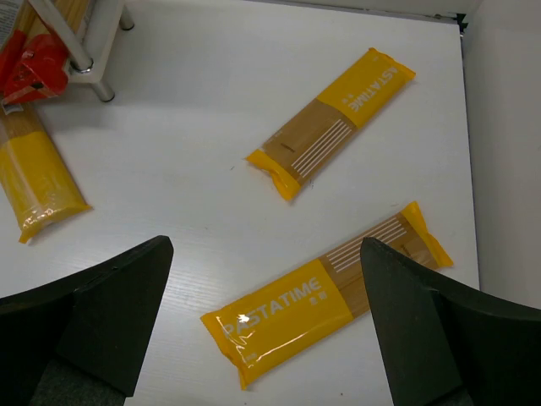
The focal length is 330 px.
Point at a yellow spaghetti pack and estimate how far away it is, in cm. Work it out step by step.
Position in the image: (265, 327)
Edge pixels: (222, 353), (427, 230)
Size in pixels = sqrt((427 - 222)**2 + (353 - 230)**2) = 239 px
Physical size ~ 29.5 cm
Depth = focal length * physical size / size in pixels = 330 * 29.5 / 239 = 40.7 cm
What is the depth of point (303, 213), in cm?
45.8
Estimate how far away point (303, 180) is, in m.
0.46
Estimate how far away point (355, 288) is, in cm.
40.0
